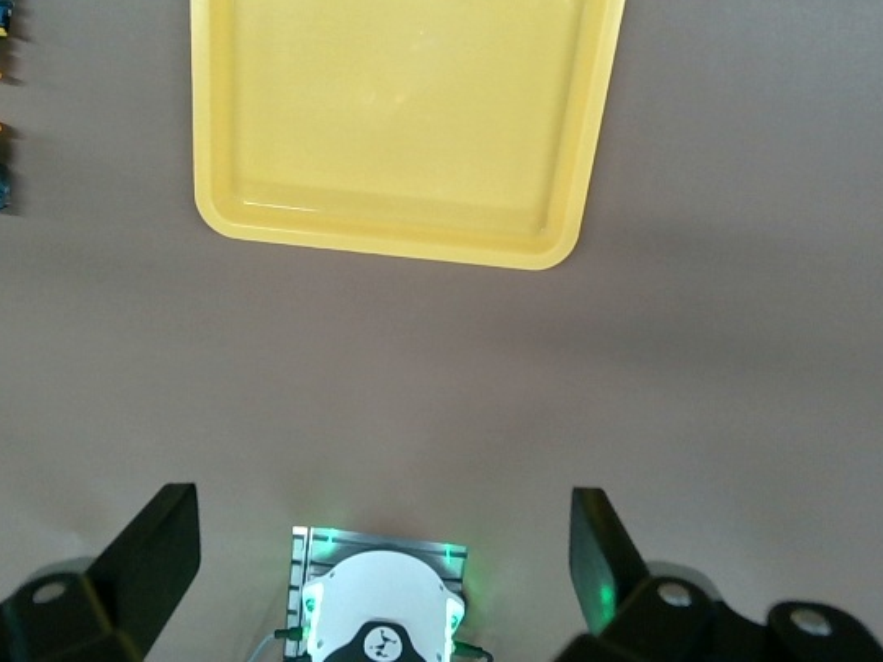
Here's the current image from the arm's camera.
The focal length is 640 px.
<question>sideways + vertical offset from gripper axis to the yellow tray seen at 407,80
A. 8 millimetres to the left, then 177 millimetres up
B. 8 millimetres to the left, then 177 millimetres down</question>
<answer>A</answer>
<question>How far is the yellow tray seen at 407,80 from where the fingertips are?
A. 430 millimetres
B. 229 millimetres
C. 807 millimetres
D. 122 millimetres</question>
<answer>A</answer>
